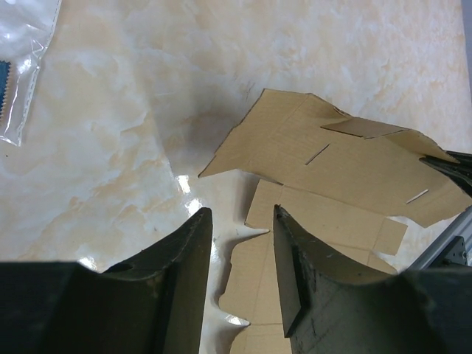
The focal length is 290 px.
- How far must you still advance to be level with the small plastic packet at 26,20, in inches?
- about 4 in
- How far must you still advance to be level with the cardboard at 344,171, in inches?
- about 5 in
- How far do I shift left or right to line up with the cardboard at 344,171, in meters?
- right by 0.11 m
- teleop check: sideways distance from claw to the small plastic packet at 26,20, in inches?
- left by 5 in
